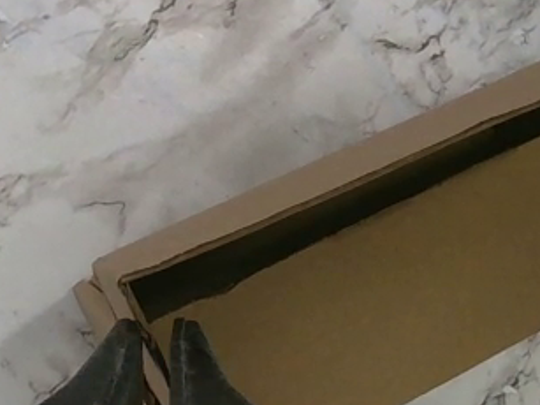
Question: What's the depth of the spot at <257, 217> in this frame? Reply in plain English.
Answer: The estimated depth of the spot at <257, 217> from the camera is 18.6 centimetres.

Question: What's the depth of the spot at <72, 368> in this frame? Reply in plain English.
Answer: The estimated depth of the spot at <72, 368> from the camera is 25.8 centimetres.

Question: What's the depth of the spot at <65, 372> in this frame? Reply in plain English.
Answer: The estimated depth of the spot at <65, 372> from the camera is 25.8 centimetres.

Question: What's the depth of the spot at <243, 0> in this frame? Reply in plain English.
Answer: The estimated depth of the spot at <243, 0> from the camera is 28.5 centimetres.

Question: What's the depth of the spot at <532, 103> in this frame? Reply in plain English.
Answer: The estimated depth of the spot at <532, 103> from the camera is 21.2 centimetres.

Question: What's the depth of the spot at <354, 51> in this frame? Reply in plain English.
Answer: The estimated depth of the spot at <354, 51> from the camera is 29.9 centimetres.

